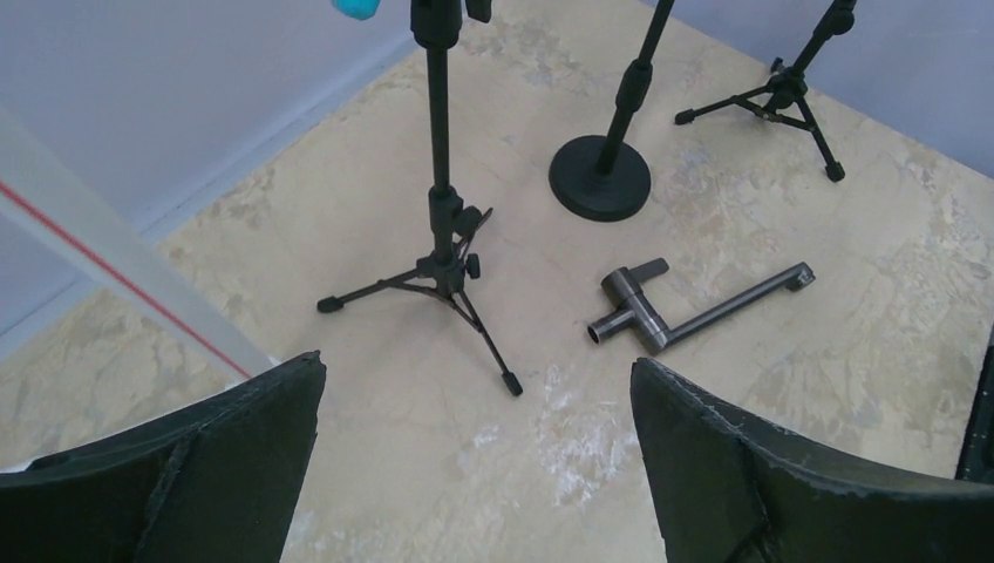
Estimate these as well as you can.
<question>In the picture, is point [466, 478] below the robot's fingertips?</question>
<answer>Yes.</answer>
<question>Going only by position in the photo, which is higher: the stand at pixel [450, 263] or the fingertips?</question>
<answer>The stand at pixel [450, 263] is higher in the photo.</answer>
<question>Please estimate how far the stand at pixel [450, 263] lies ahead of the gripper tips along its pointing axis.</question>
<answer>20.2 centimeters in the pointing direction.</answer>
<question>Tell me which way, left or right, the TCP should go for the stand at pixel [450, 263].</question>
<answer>I'm going with left.</answer>
